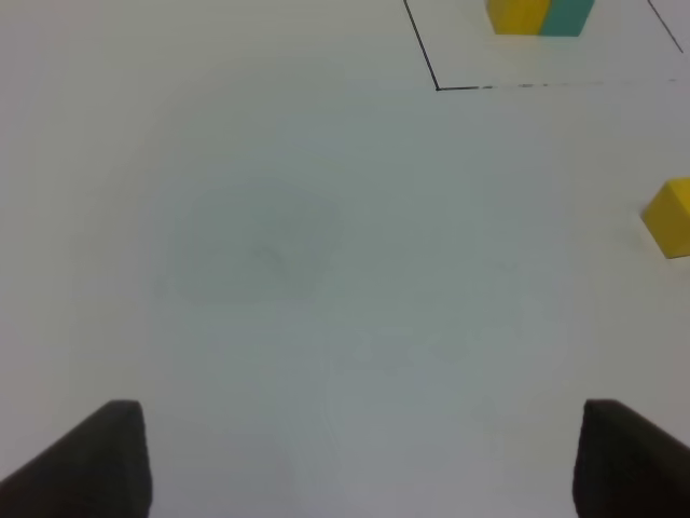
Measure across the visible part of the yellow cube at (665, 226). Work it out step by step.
True size ≈ 4.9 cm
Edge pixels: (665, 182), (665, 256)
Apparent size = 256 - 182 = 74 px
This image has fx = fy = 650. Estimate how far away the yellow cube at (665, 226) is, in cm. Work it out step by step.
Distance = focal length · true size / apparent size = 650 · 4.9 / 74 = 43.0 cm
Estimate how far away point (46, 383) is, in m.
0.35
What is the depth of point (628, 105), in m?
0.53
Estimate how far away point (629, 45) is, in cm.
56.9
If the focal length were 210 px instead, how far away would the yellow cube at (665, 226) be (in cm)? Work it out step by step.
Distance = focal length · true size / apparent size = 210 · 4.9 / 74 = 13.9 cm
